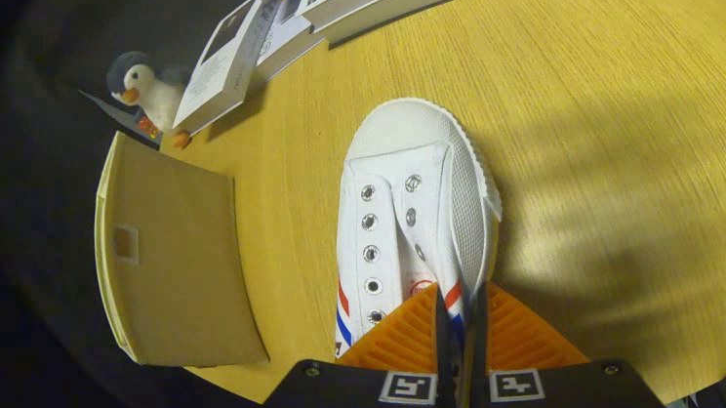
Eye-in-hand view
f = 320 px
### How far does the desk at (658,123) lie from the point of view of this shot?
Around 13.2 centimetres.

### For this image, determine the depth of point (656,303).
Its depth is about 12.1 centimetres.

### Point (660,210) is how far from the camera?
12.8 centimetres from the camera.

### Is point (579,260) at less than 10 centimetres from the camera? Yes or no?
No

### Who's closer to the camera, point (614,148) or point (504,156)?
Pretty sure it's point (614,148).

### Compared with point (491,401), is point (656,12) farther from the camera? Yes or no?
Yes

